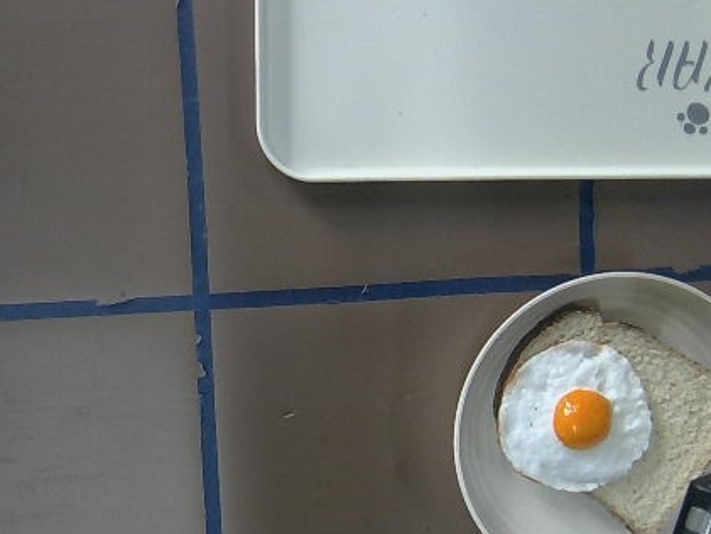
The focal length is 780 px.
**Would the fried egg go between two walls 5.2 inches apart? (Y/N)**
Y

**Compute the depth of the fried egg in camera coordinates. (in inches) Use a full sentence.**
The z-distance from the camera to the fried egg is 18.0 inches.

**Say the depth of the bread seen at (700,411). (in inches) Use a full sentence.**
In this image, the depth of the bread seen at (700,411) is roughly 18.6 inches.

